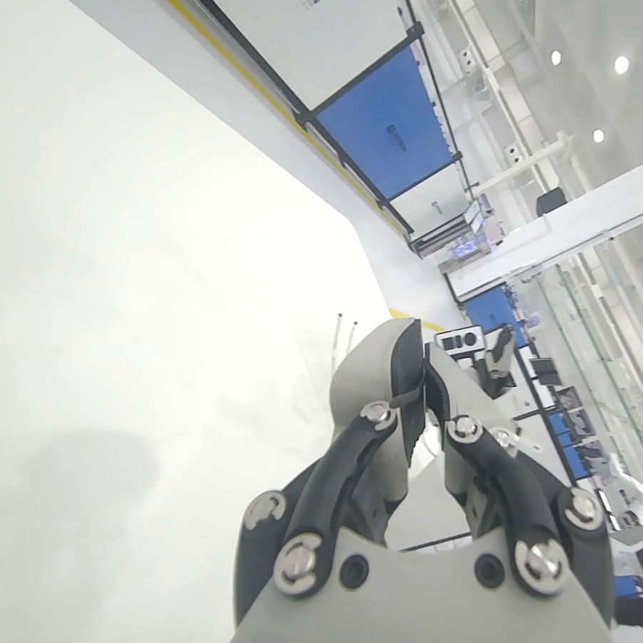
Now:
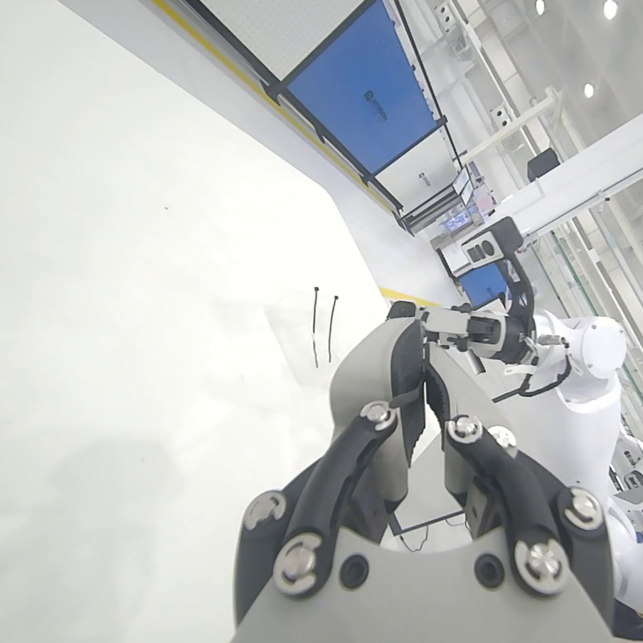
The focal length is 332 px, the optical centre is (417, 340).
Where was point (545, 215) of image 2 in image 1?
[550, 249]
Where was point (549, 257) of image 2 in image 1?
[553, 289]
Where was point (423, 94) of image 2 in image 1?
[441, 129]
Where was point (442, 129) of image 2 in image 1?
[456, 162]
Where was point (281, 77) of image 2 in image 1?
[311, 108]
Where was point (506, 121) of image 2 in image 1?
[518, 159]
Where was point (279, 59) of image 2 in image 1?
[310, 91]
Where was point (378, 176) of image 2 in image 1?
[392, 201]
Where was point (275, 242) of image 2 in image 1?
[306, 267]
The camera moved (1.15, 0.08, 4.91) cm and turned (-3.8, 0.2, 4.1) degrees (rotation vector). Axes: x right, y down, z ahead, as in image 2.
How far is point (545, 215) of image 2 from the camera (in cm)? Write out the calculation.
Match in image 1: (550, 249)
Lens distortion: small
Corrected for the turn = (550, 249) rotated by (3.8, -0.2, -4.1) degrees = (544, 215)
Disparity in x = 544 - 545 = -1 px, too small to triangulate
Estimated depth ≈ 296.0 cm
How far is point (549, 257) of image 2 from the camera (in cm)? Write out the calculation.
Match in image 1: (553, 289)
Lens distortion: small
Corrected for the turn = (553, 289) rotated by (3.8, -0.2, -4.1) degrees = (549, 257)
Disparity in x = 549 - 549 = 0 px, too small to triangulate
Estimated depth ≈ 472.9 cm
